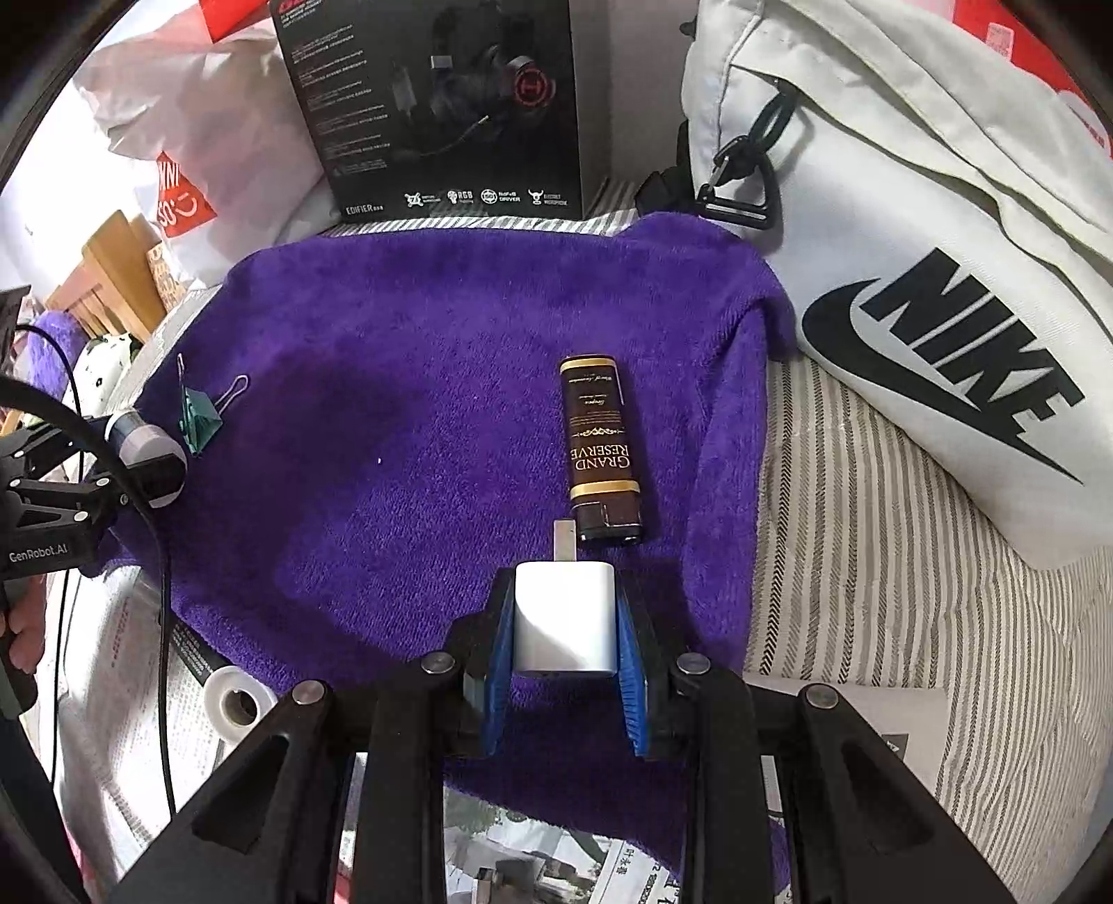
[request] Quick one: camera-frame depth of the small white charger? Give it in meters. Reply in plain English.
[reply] The camera is 0.103 metres from the small white charger.
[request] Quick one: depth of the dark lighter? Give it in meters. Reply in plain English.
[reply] The camera is 0.147 metres from the dark lighter.
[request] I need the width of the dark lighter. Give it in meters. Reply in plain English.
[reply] It measures about 0.022 metres.
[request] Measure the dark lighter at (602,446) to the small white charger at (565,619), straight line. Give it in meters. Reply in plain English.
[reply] ~0.065 metres
